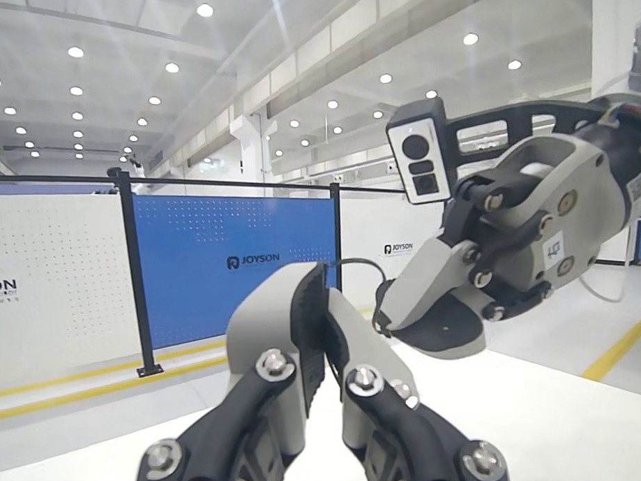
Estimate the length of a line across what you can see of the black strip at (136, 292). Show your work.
Real span ≈ 112.6 cm
Endpoints: (117, 177), (150, 374)
Span in pixels = sqrt((150 - 117)^2 + (374 - 177)^2) = 200 px
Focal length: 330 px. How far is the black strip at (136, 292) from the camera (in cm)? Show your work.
Distance = focal length * real span / span in pixels = 330 * 112.6 / 200 = 185.8 cm
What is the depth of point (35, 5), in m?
3.706
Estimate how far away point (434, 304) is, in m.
0.165
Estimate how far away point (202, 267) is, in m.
2.085
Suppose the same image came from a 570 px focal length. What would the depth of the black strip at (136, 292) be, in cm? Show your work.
Distance = focal length * real span / span in pixels = 570 * 112.6 / 200 = 320.9 cm
